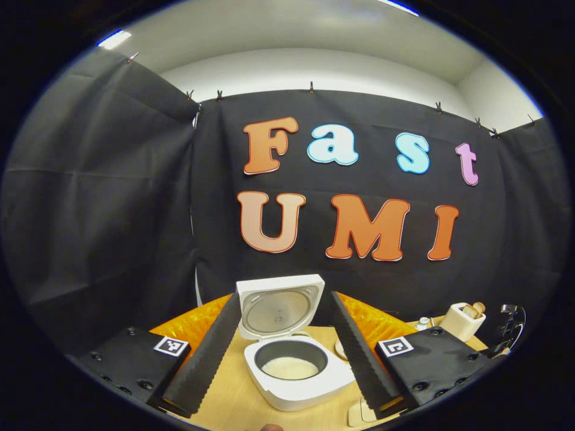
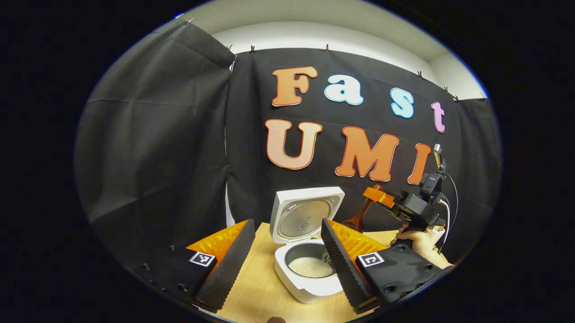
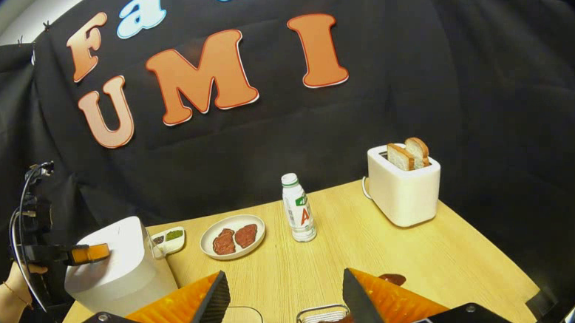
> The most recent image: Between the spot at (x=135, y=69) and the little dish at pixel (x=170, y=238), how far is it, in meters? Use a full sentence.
The direct distance between the little dish at pixel (x=170, y=238) and the spot at (x=135, y=69) works out to 0.725 metres.
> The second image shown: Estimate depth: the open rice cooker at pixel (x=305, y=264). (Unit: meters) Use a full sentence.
The distance between the camera and the open rice cooker at pixel (x=305, y=264) comes out to 0.418 metres.
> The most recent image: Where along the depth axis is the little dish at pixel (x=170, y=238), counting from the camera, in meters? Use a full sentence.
The scene depth at the little dish at pixel (x=170, y=238) is 0.708 metres.
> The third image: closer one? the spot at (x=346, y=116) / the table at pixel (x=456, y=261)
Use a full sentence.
Of the two, the spot at (x=346, y=116) and the table at pixel (x=456, y=261), the one nearest the camera is the table at pixel (x=456, y=261).
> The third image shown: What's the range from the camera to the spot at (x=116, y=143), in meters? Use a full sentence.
The estimated depth of the spot at (x=116, y=143) from the camera is 0.815 metres.
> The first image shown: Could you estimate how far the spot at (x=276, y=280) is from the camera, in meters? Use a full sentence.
Looking through the camera, the spot at (x=276, y=280) is about 0.438 metres away.
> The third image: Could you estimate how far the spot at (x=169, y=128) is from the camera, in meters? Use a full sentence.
The estimated depth of the spot at (x=169, y=128) from the camera is 0.805 metres.
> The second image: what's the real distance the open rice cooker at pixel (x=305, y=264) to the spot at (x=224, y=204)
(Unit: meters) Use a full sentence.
The estimated distance from the spot at (x=224, y=204) to the open rice cooker at pixel (x=305, y=264) is 0.760 metres.
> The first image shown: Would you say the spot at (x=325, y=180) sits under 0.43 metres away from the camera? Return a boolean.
False
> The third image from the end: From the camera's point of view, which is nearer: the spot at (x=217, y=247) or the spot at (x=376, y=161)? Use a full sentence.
Depth-wise, of the spot at (x=217, y=247) and the spot at (x=376, y=161), the nearer is the spot at (x=376, y=161).
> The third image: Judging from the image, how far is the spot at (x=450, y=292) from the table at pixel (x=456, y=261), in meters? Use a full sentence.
Going straight from the spot at (x=450, y=292) to the table at pixel (x=456, y=261) covers 0.086 metres.
